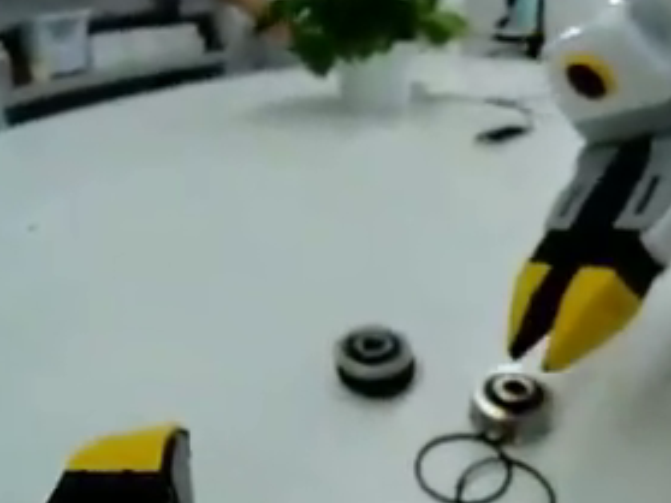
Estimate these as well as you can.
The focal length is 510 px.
Q: How far is the potted plant at (366,13) from where the picture was taken?
A) 782 millimetres
B) 84 millimetres
C) 372 millimetres
D) 177 millimetres
A: A
Q: Along the viewing direction, how far away is the bare silver metal wheel at (508,400)?
A) 344 millimetres
B) 225 millimetres
A: B
Q: When you look at this photo, can you tell me which of the two, the spot at pixel (123,261) or the spot at pixel (56,167), is positioned farther away from the camera that took it?
A) the spot at pixel (56,167)
B) the spot at pixel (123,261)
A: A
Q: Does the spot at pixel (316,251) appear closer to the camera than the spot at pixel (205,480) in this picture?
A) Yes
B) No
A: B
Q: How far apart, point to point, are the bare silver metal wheel at (508,400) and the potted plant at (366,13)?
A) 335 millimetres
B) 726 millimetres
A: B
Q: Which is further into the scene, the spot at pixel (539,87) or the spot at pixel (436,241)?
A) the spot at pixel (436,241)
B) the spot at pixel (539,87)
A: B
Q: Please tell me the depth of the spot at pixel (140,58) as seen from the camera.
A) 2345 millimetres
B) 3947 millimetres
A: A
